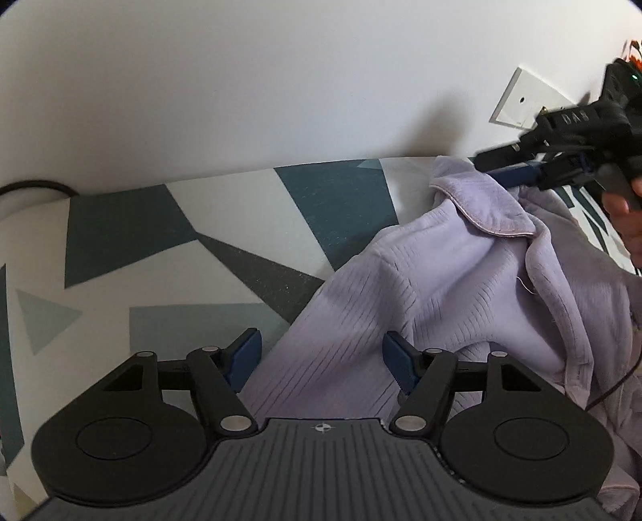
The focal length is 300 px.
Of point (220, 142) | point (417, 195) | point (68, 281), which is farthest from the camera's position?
point (417, 195)

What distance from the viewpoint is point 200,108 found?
0.165 m

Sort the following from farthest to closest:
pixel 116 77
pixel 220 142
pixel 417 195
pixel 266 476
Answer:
1. pixel 417 195
2. pixel 220 142
3. pixel 116 77
4. pixel 266 476

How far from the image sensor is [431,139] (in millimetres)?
289

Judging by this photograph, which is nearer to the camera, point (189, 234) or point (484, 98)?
point (189, 234)

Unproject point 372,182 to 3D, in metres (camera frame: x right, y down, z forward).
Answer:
(0.042, -0.077, 0.258)

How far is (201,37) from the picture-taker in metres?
0.124

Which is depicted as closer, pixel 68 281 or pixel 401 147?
pixel 68 281

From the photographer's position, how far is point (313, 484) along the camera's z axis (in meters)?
0.043

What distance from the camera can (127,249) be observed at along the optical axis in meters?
0.170

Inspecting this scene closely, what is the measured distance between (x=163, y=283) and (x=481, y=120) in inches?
14.45

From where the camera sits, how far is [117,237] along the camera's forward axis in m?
0.172

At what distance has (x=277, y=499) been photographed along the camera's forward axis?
3.9 centimetres

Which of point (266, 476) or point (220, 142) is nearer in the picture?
point (266, 476)

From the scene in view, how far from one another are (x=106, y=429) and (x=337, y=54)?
0.234m

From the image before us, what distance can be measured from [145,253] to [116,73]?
0.119 metres

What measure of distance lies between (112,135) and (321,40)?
0.153 metres

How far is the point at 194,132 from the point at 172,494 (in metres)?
0.205

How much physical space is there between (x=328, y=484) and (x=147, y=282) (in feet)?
0.541

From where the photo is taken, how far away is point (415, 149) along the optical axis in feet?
0.962

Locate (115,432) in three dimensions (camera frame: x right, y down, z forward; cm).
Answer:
(-4.8, 3.7, 4.8)

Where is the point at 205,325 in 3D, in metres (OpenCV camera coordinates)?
(-0.068, 0.032, 0.158)

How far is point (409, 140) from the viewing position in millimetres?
277
